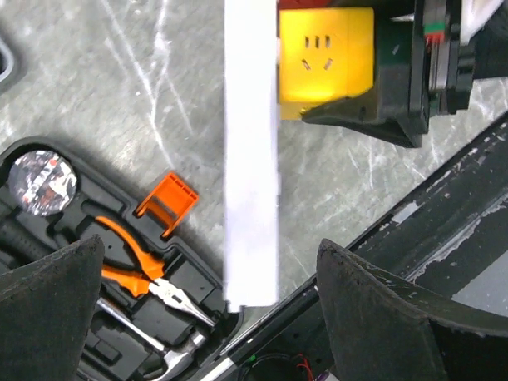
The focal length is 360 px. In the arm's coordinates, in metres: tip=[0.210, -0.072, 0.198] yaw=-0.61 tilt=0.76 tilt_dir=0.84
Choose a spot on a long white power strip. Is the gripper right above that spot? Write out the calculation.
Long white power strip: pixel (250, 272)
Going straight down, the gripper lands at: (194, 194)
Gap right in the picture ≈ 0.028 m
Gap up in the picture ≈ -0.030 m
Picture right, in the arm's axes = (cos(yaw), sin(yaw)) = (cos(-0.61), sin(-0.61)) = (0.820, -0.573)
Picture up, in the arm's axes = (-sin(yaw), cos(yaw)) = (0.573, 0.820)
Move = gap right * picture right + gap up * picture up = 0.028 * (0.820, -0.573) + (-0.030) * (0.573, 0.820) = (0.006, -0.041) m
New position = tip + move = (0.210, -0.072) + (0.006, -0.041) = (0.216, -0.113) m
Distance to move = sqrt(0.006^2 + (-0.041)^2) = 0.041 m
Lined up (within 0.02 m)? 0.041 >= 0.02, so no
